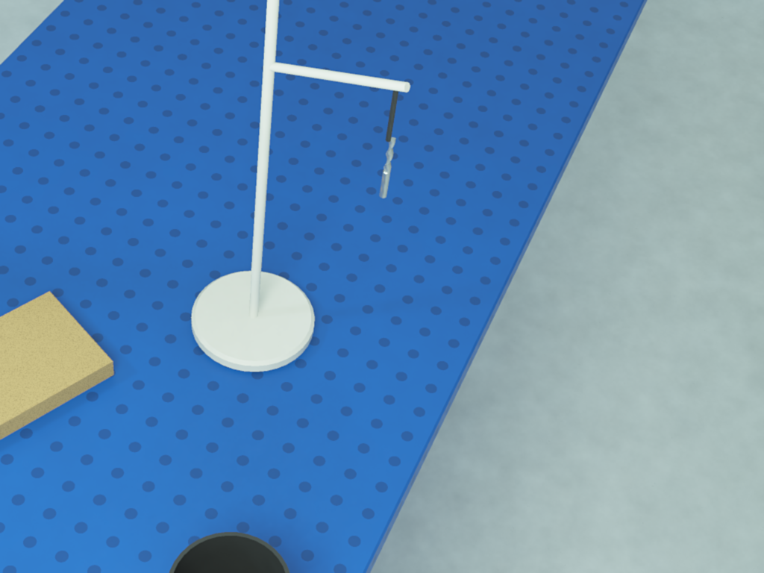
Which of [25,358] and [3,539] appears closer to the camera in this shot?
[3,539]

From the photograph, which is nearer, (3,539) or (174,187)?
(3,539)

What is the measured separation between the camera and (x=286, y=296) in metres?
1.218

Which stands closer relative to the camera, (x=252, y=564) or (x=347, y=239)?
(x=252, y=564)

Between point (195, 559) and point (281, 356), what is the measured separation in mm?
249

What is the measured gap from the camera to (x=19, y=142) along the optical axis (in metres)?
1.326

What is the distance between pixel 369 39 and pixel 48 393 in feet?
1.886

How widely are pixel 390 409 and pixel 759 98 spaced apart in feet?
5.042

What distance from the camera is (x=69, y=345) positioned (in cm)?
115.0

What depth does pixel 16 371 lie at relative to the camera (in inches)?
44.32

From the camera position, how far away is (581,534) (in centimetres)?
183.7

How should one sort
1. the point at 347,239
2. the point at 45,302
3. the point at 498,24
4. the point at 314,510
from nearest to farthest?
the point at 314,510
the point at 45,302
the point at 347,239
the point at 498,24

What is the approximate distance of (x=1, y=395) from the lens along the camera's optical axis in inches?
43.66

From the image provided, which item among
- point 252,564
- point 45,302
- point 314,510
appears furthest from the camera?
point 45,302

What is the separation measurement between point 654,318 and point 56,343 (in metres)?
1.178

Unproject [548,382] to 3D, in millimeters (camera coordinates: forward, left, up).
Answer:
(1999, -243, -140)

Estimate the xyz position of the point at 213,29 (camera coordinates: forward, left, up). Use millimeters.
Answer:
(1467, 181, 275)

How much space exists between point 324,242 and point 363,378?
160 mm

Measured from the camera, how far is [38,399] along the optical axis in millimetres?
1111

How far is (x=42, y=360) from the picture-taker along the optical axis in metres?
1.136

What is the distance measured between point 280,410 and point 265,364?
4.4 centimetres

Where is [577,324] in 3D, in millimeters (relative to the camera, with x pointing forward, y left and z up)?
(2077, -297, -58)

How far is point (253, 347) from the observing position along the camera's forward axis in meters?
1.177
